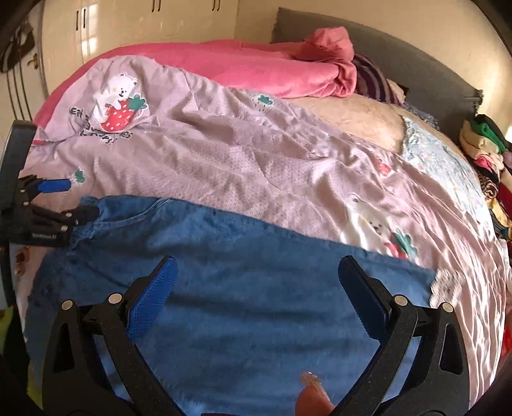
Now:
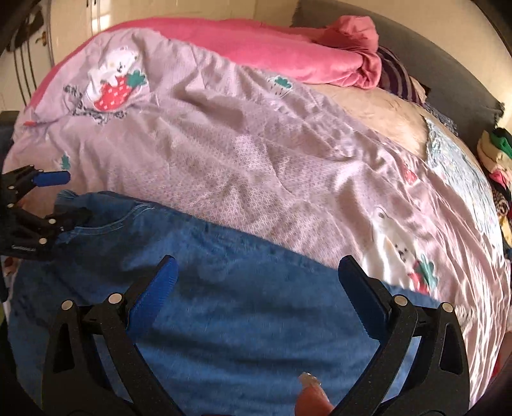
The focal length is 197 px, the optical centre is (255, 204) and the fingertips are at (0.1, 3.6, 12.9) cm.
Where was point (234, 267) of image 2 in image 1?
[236, 241]
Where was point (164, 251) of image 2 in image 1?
[182, 232]
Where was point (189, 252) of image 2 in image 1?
[201, 232]
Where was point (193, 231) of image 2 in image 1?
[204, 215]
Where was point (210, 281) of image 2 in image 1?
[219, 251]
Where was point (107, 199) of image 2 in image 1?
[126, 199]
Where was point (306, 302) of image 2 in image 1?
[295, 264]
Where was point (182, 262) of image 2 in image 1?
[196, 239]
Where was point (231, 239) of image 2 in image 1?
[234, 219]
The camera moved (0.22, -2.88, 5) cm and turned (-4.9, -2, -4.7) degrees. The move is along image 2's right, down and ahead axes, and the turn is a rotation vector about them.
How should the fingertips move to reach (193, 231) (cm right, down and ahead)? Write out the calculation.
Match in image 1: (204, 215)
Lens distortion: small
With the camera's turn undone = (204, 215) rotated by (4.9, 2, 4.7) degrees = (211, 194)
Parallax in y = 194 - 231 = -37 px
Pixels from centre = 194 - 204 = -10 px
Depth = (focal length × move down - pixels from centre × move ahead) / parallax = (197 × (-2.88) - (-10) × 5) / (-37) = (-567.36 - (-50)) / (-37) = -517.36 / (-37) = 14.0 cm
Right of the camera ≈ -4.6 cm
Down from the camera ≈ 2.0 cm
Offset = (right, down, depth) - fingertips = (-4.6, 2.0, 14.0) - (0.1, 3.6, 12.9) = (-4.7, -1.6, 1.1) cm
Between the fingers? maybe
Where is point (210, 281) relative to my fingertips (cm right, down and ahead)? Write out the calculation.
Match in image 1: (219, 251)
Lens distortion: too large to triangulate
Estimated depth ≈ 12.6 cm
Right of the camera ≈ -3.1 cm
Down from the camera ≈ 5.3 cm
Offset = (right, down, depth) - fingertips = (-3.1, 5.3, 12.6) - (0.1, 3.6, 12.9) = (-3.2, 1.7, -0.3) cm
Between the fingers? maybe
